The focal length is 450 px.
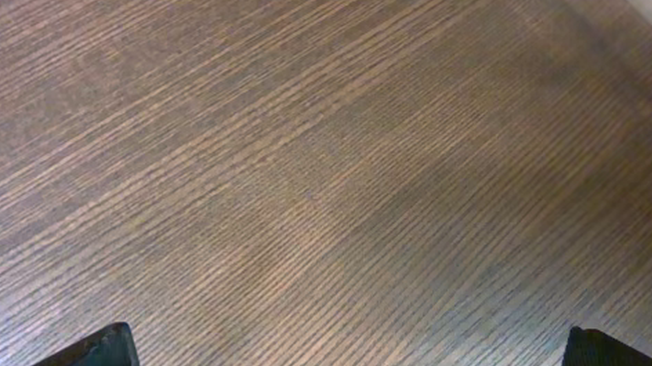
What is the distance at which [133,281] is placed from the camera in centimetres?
19.2

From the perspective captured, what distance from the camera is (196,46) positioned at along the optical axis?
0.732 feet

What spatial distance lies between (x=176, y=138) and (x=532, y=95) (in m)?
0.179

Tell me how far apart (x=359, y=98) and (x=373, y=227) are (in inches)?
2.53

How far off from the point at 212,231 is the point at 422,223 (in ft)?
0.308

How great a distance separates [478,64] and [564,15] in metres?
0.065

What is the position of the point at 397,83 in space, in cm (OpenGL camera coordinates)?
(3.6, 5.0, -22.4)

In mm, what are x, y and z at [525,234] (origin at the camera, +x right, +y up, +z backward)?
(95, -24, -207)

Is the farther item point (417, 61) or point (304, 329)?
point (417, 61)

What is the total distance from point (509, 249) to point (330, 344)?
93 millimetres

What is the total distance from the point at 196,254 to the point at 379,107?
109 mm

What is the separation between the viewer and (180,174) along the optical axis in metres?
0.205

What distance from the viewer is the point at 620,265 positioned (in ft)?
0.672

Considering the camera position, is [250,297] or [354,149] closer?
[250,297]

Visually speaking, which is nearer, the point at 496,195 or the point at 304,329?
the point at 304,329

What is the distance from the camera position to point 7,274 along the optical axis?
19.0 centimetres

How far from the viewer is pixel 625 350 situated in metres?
0.077

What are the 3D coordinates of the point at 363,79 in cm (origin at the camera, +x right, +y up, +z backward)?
(1.9, 5.2, -22.4)

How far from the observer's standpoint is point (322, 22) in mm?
231

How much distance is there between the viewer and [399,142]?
0.216 meters

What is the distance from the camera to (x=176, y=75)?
0.715 ft
